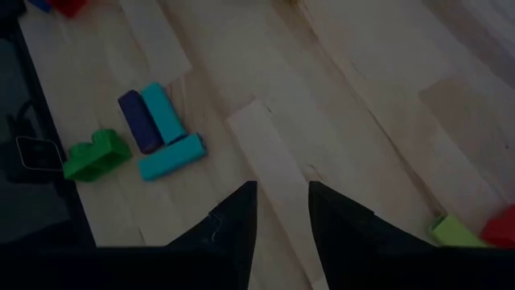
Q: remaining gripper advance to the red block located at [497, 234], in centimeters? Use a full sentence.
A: For the fingertips to be even with the red block located at [497, 234], the arm must advance 7.7 cm.
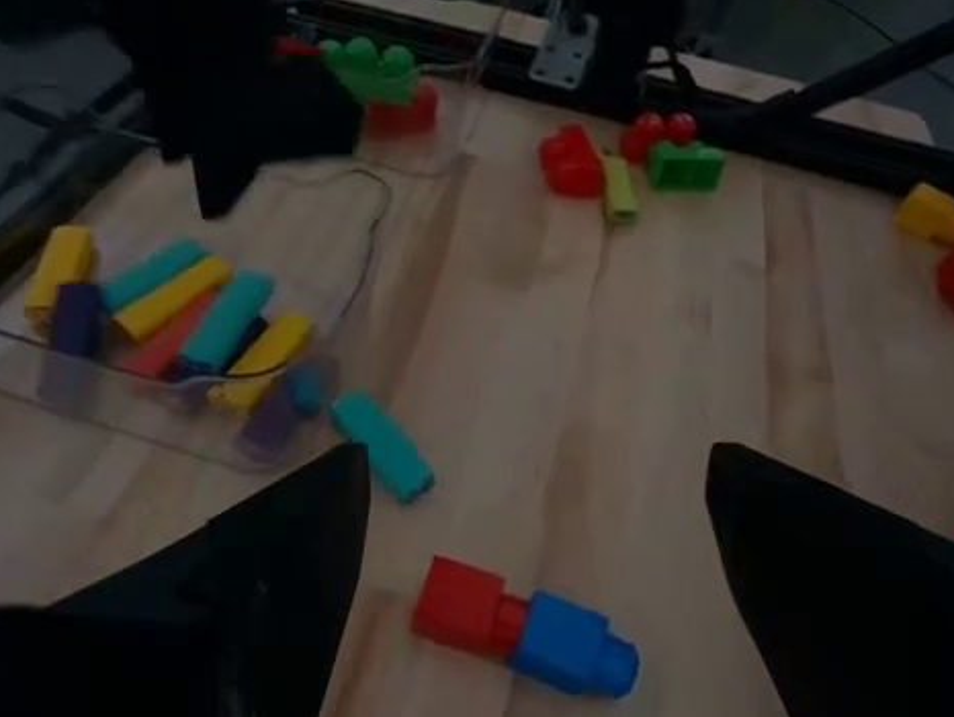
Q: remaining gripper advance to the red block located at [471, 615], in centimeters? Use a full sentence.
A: For the fingertips to be even with the red block located at [471, 615], the arm must advance 15.8 cm.
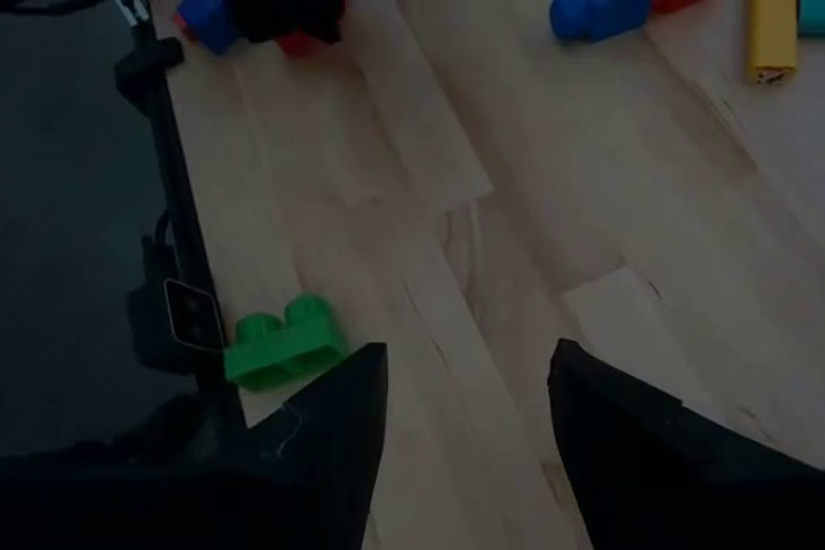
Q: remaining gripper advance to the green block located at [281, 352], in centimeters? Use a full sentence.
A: For the fingertips to be even with the green block located at [281, 352], the arm must advance 14.4 cm.
